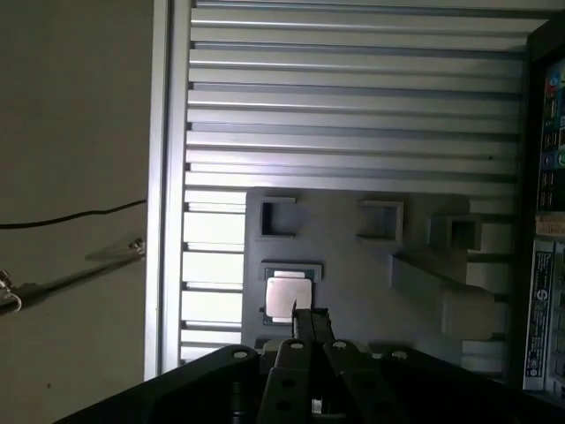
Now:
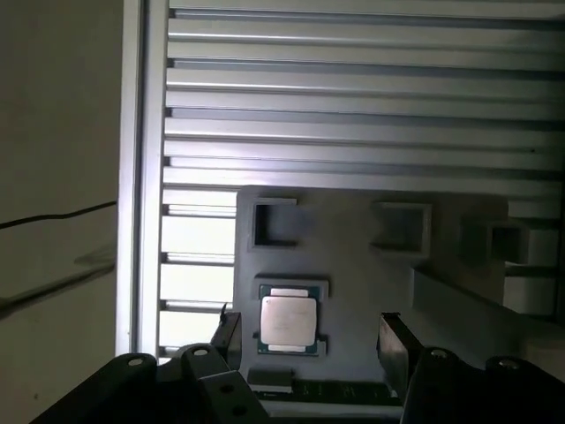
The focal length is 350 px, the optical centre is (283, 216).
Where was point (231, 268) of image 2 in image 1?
[242, 255]
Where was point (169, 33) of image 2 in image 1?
[190, 61]
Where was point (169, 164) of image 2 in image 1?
[189, 169]
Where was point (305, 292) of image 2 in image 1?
[303, 274]
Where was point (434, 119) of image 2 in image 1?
[409, 132]
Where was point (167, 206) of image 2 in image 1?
[188, 204]
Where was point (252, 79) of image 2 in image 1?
[258, 98]
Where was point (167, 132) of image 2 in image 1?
[188, 142]
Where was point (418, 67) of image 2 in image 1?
[396, 89]
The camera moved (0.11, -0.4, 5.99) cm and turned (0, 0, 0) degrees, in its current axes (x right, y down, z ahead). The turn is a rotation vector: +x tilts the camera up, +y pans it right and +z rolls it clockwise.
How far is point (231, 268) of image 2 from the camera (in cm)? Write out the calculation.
In image 1: (242, 255)
Lens distortion: small
Without the rotation = (242, 255) rotated by (0, 0, 0) degrees = (242, 255)
Parallax in y = 255 − 268 = -13 px
Pixels from centre = 255 − 216 = 39 px
Depth = (focal length × move down − pixels from centre × move ahead) / parallax = (350 × (-0.4) − 39 × 5.99) / (-13) = (-140 − 233.61) / (-13) = -373.61 / (-13) = 28.7 cm
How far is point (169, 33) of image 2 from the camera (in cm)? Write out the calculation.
In image 1: (190, 61)
Lens distortion: small
Without the rotation = (190, 61) rotated by (0, 0, 0) degrees = (190, 61)
Parallax in y = 61 − 33 = 28 px
Pixels from centre = 61 − 216 = -155 px
Depth = (focal length × move down − pixels from centre × move ahead) / parallax = (350 × (-0.4) − (-155) × 5.99) / 28 = (-140 − (-928.45)) / 28 = 788.45 / 28 = 28.2 cm
